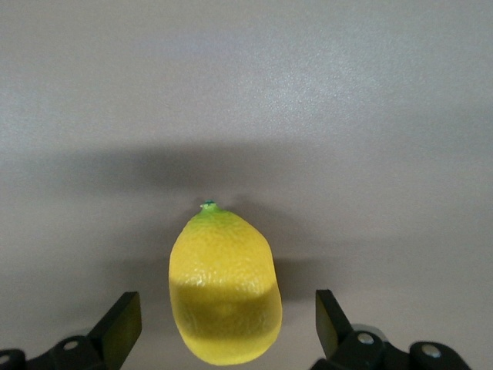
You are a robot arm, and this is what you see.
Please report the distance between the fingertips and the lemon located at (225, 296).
0.025 metres

